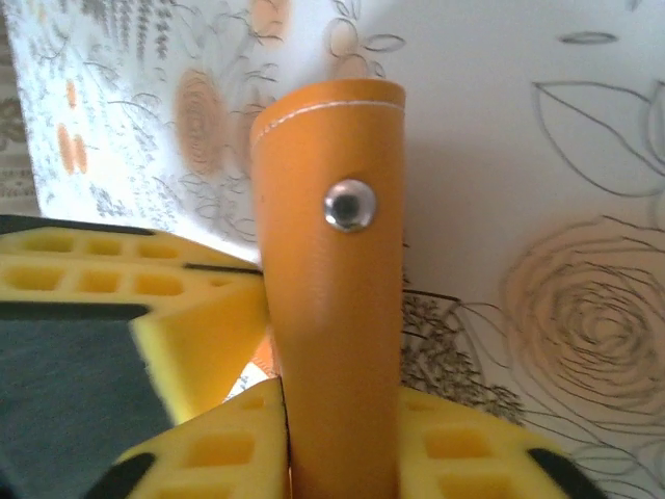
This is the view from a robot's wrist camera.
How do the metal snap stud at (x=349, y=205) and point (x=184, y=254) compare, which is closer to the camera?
the metal snap stud at (x=349, y=205)
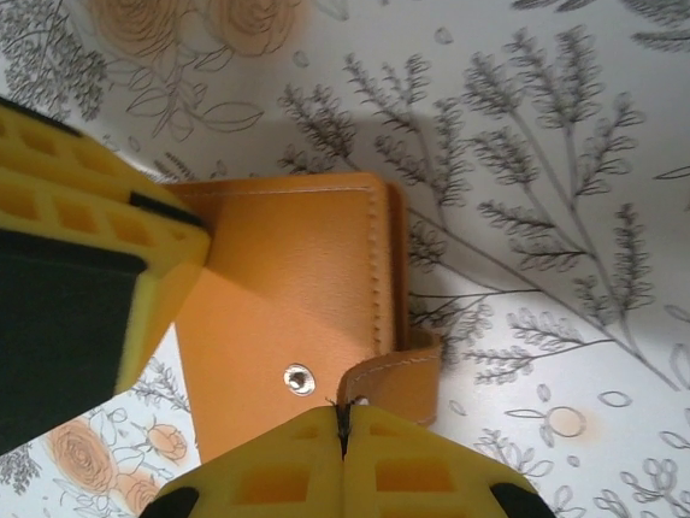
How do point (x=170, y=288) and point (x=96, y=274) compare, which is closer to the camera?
point (x=96, y=274)
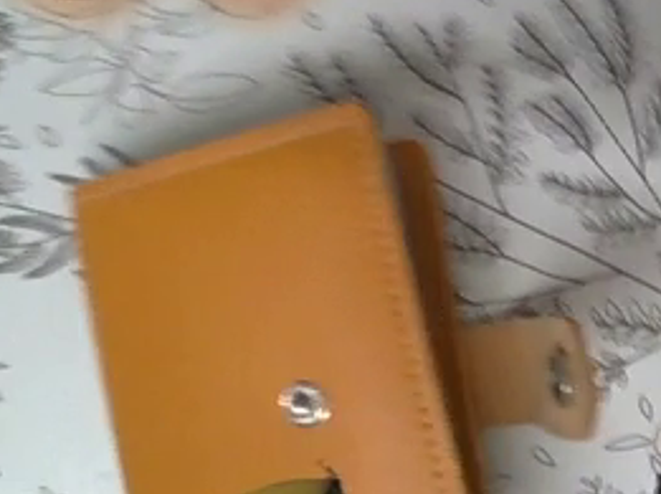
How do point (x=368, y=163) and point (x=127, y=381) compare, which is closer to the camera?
point (x=368, y=163)
